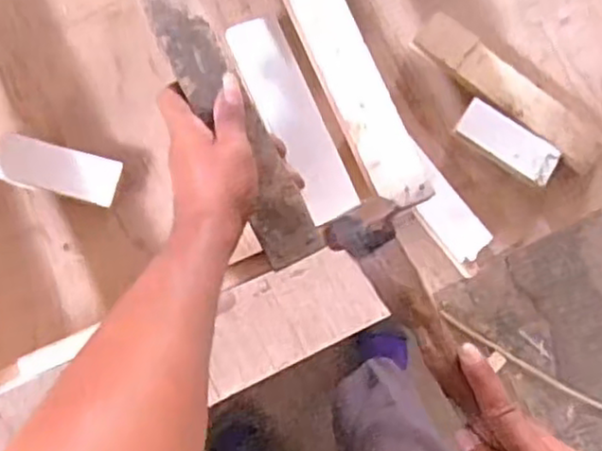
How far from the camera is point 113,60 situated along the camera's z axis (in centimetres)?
63.3

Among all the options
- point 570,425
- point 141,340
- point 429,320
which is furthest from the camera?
point 570,425

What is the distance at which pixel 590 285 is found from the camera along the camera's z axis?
1.417 m

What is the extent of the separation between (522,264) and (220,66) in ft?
3.512

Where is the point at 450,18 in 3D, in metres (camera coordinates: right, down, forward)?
(0.143, -0.198, 0.653)

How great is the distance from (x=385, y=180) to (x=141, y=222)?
22.3 centimetres

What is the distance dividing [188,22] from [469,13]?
0.289 m

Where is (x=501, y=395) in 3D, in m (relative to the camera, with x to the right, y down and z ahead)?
(0.128, 0.108, 0.446)

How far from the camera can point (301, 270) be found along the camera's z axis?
63.8 centimetres

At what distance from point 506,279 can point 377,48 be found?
920 mm

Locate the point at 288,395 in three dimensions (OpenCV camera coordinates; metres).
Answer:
(-0.022, 0.298, 1.244)

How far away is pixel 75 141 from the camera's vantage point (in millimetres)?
620

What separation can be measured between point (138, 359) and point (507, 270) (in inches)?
47.30

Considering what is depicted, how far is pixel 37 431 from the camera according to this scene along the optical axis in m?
0.322

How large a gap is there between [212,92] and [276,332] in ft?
0.732

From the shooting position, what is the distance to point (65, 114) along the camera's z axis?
2.040 feet

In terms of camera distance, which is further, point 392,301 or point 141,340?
point 392,301

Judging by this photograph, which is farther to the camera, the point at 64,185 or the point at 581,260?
the point at 581,260

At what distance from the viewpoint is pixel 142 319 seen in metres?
0.399

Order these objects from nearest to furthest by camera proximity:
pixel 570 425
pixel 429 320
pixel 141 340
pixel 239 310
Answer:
1. pixel 141 340
2. pixel 429 320
3. pixel 239 310
4. pixel 570 425

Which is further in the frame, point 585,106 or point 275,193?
point 585,106

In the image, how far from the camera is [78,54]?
0.629m

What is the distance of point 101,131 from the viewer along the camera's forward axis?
623mm
